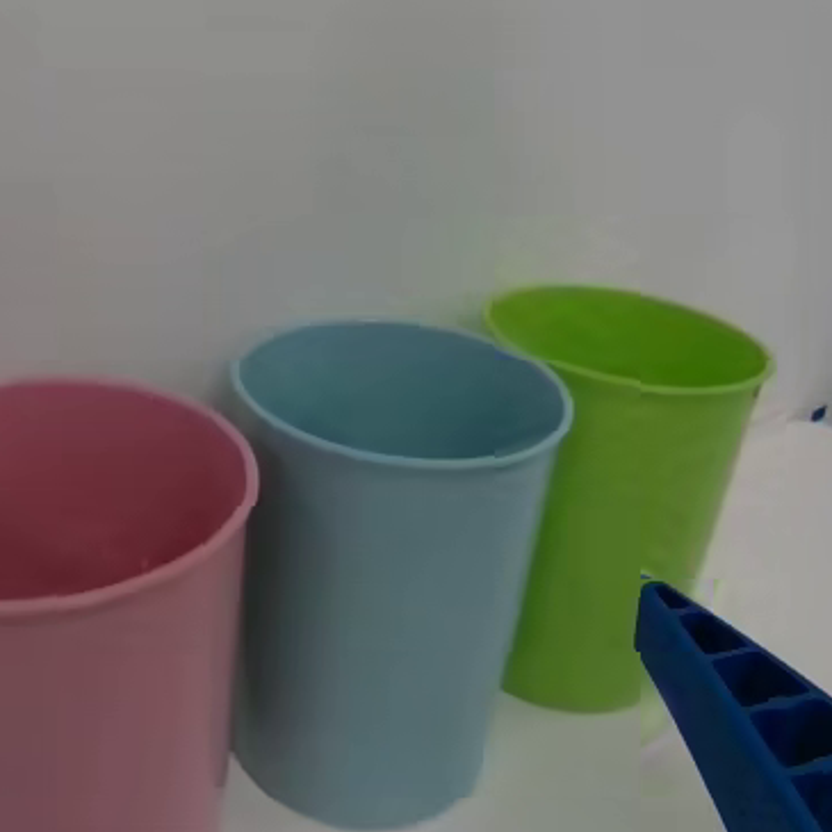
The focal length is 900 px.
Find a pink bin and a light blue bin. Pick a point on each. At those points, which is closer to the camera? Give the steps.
Pink bin: at (67, 819), depth ≈ 31.4 cm
Light blue bin: at (390, 545), depth ≈ 38.5 cm
Depths: 31.4 < 38.5
Closer to the camera: pink bin
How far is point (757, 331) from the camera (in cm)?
82.2
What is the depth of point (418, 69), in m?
0.488
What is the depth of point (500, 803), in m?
0.482
